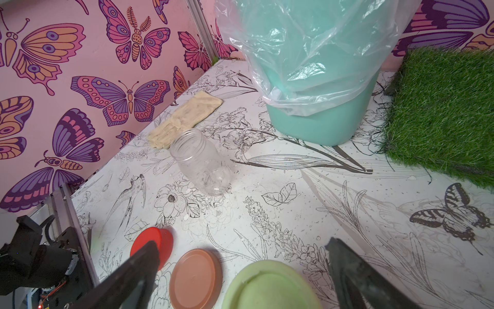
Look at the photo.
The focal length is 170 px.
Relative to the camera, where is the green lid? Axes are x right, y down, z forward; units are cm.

[2.2, 10.4, 14.5]

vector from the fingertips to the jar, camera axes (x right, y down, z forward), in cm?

[-6.8, -2.8, 20.1]

